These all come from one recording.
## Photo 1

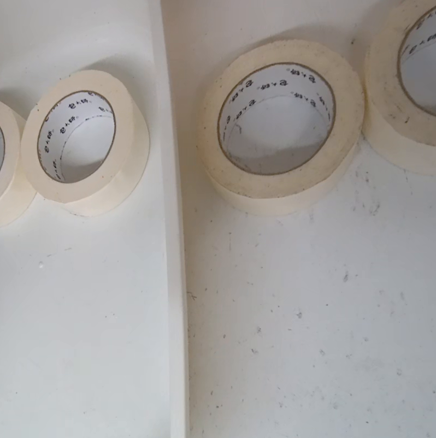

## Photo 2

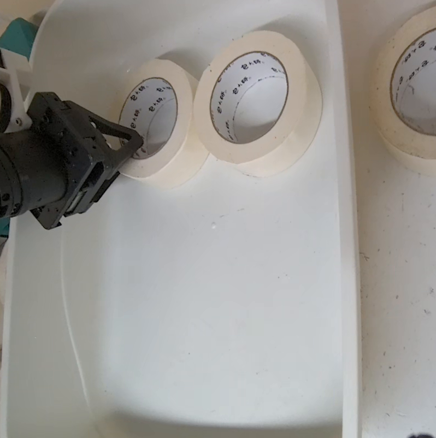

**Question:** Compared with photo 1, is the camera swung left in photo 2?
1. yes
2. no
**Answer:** 1

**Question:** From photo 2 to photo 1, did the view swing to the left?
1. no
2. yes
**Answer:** 1

